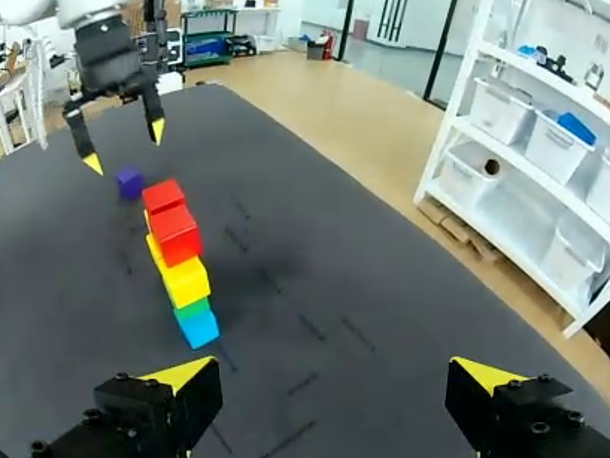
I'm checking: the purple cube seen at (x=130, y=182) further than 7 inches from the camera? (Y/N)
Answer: Y.
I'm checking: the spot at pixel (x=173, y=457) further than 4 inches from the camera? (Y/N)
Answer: N.
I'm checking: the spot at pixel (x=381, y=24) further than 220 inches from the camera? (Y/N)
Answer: N.
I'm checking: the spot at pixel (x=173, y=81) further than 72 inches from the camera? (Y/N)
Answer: Y.
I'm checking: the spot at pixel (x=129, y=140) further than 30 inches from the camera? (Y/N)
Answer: N.
